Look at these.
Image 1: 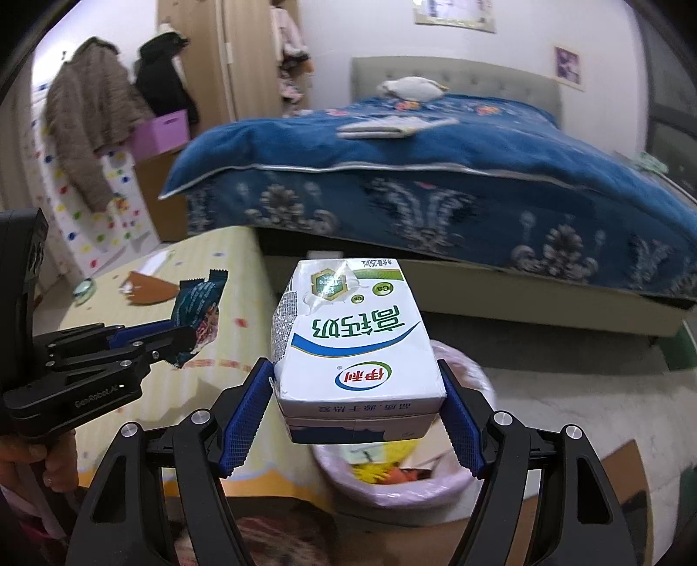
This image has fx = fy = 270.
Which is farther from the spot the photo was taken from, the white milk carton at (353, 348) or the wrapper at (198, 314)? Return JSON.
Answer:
{"value": "wrapper"}
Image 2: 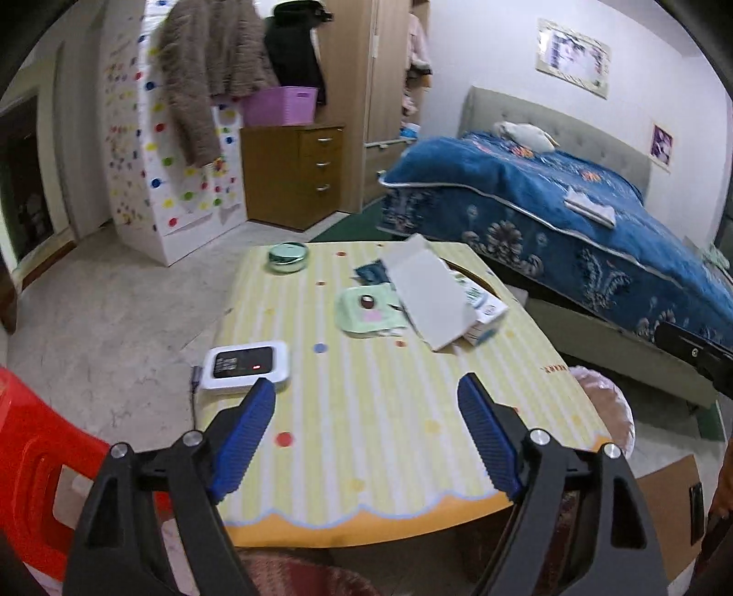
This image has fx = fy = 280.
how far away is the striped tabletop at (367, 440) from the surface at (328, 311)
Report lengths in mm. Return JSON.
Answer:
{"value_mm": 185}
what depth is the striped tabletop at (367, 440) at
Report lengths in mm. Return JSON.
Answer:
{"value_mm": 236}
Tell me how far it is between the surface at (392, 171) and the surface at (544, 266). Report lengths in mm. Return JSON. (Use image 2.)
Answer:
{"value_mm": 442}
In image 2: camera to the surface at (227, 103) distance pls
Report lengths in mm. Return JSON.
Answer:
{"value_mm": 1076}
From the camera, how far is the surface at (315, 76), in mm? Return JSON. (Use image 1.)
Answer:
{"value_mm": 1898}
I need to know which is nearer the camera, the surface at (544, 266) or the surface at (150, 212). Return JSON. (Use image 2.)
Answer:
{"value": "surface at (544, 266)"}
